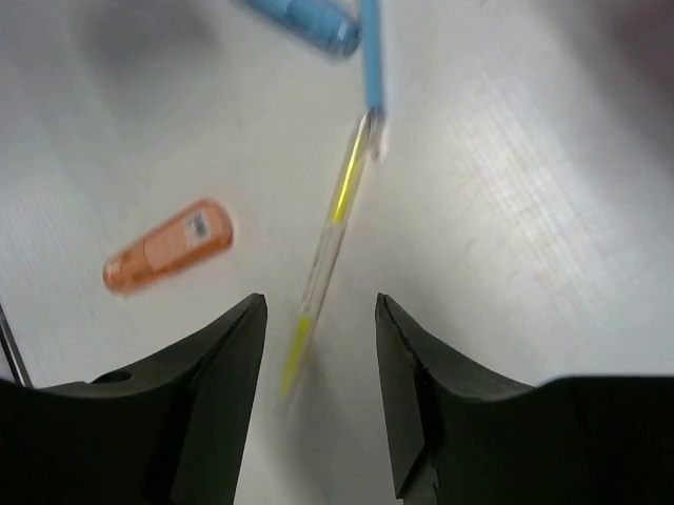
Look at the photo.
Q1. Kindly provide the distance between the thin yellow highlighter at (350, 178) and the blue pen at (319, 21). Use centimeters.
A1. 7.7 centimeters

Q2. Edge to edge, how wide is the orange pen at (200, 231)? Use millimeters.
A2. 26 millimeters

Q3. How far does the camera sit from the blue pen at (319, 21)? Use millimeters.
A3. 199 millimeters

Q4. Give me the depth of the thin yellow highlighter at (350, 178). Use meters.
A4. 0.204 meters

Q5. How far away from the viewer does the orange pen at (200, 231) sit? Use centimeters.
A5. 21.5 centimeters

